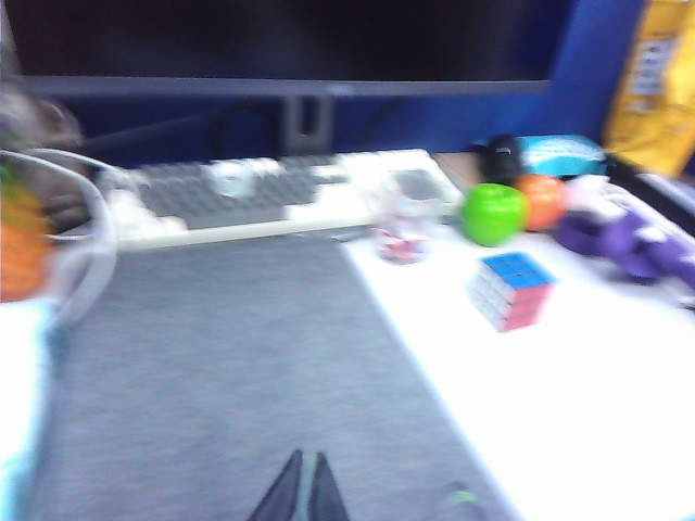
**Under 25 cm from the camera, the spot at pixel (298, 427)?**
nope

**I'd like the distance from the camera to the grey laptop sleeve at pixel (218, 370). [cm] No need to be exact. Just the number.**
39

**How far is the spot at pixel (191, 390) from where the picture was taken? [cm] No need to be exact. Just the number.**
37

**How far into the scene is the spot at pixel (367, 475), counting from the camera? [cm] No need to be exact. Just the number.**
33

**Which of these is closer to the viewer: the spot at pixel (234, 179) or the spot at pixel (25, 224)?**
spot at pixel (25, 224)

**What's the depth to the spot at pixel (416, 53)? [cm] No need to be exact. Just the number.**
57

